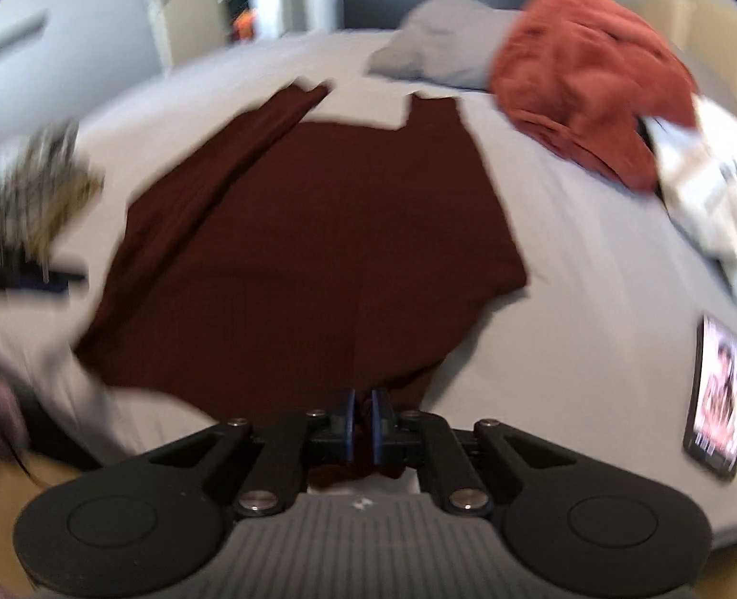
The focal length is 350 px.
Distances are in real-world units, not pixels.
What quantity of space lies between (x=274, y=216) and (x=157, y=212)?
13.2cm

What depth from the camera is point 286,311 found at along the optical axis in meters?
0.246

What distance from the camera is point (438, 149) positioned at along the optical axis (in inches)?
15.43

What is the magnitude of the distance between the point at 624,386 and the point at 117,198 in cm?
58.7

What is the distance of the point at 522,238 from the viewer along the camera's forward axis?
0.311 m

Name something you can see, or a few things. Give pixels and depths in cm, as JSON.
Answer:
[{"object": "robe", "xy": [591, 79], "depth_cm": 34.6}]

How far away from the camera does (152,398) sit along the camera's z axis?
0.206 metres

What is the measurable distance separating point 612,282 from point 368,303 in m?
0.227

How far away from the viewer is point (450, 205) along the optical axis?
31.9cm

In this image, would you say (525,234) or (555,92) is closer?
(525,234)

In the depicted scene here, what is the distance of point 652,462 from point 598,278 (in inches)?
6.67

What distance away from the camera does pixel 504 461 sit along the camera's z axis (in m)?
0.067

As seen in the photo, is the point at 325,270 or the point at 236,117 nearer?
the point at 325,270

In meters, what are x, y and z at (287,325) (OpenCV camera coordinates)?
(-0.054, 0.017, 0.239)

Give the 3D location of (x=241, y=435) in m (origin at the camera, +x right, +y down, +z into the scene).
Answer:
(-0.031, 0.032, 0.078)

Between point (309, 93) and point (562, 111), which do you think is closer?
point (562, 111)

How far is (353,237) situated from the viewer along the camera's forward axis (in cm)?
29.3

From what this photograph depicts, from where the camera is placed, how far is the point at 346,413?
0.331ft
